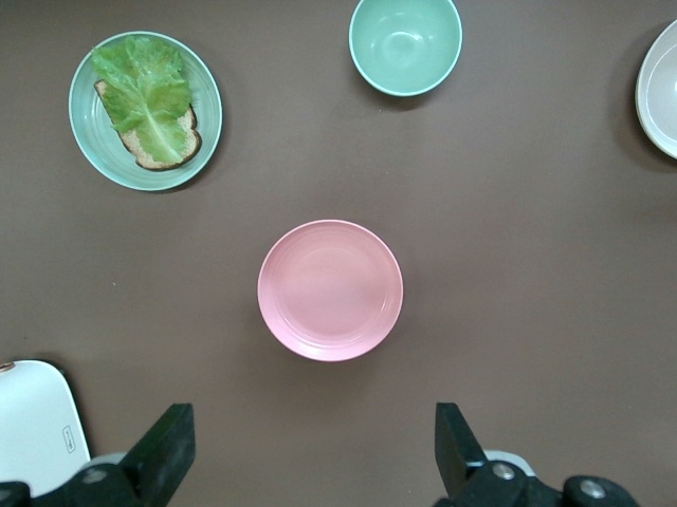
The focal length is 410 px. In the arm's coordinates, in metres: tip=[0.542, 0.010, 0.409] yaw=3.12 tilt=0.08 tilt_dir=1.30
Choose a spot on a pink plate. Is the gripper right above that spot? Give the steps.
Pink plate: at (330, 279)
Where the gripper would land: (340, 253)
Gap right in the picture ≈ -0.015 m
Gap up in the picture ≈ -0.037 m
Picture right, in the arm's axes = (cos(yaw), sin(yaw)) = (cos(3.12), sin(3.12)) = (-1.000, 0.022)
Picture up, in the arm's axes = (-sin(yaw), cos(yaw)) = (-0.022, -1.000)
Move = gap right · picture right + gap up · picture up = -0.015 · (-1.000, 0.022) + (-0.037) · (-0.022, -1.000) = (0.016, 0.037) m
New position = tip + move = (0.542, 0.010) + (0.016, 0.037) = (0.558, 0.047) m
Distance to move = √(0.016² + 0.037²) = 0.040 m
Lined up (within 0.02 m)? 0.040 ≥ 0.02, so no
